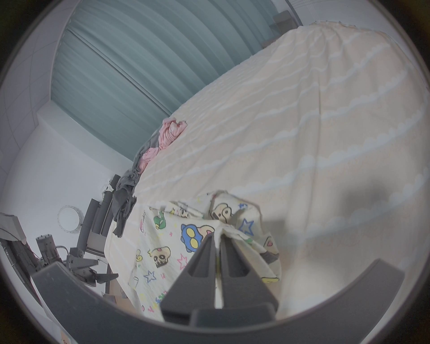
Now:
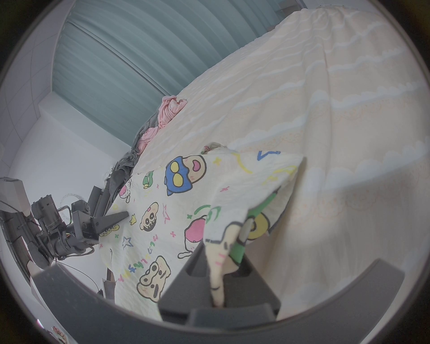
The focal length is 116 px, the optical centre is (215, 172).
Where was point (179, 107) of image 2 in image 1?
[180, 130]
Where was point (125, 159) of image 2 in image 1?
[126, 177]
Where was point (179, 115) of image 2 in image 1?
[180, 139]
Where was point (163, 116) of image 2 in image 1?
[164, 138]
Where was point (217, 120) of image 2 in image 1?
[219, 160]
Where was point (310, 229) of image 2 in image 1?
[287, 263]
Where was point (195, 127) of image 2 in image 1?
[199, 161]
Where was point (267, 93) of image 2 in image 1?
[264, 141]
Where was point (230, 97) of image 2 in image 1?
[230, 135]
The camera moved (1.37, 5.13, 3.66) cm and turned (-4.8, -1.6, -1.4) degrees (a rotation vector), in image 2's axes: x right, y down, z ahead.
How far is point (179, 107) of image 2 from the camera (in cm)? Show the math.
Same point in image 1: (180, 130)
Lens distortion: too large to triangulate
Estimated depth: about 49.9 cm
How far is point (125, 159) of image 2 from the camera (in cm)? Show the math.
Same point in image 1: (126, 177)
Lens distortion: too large to triangulate
Estimated depth: about 65.9 cm
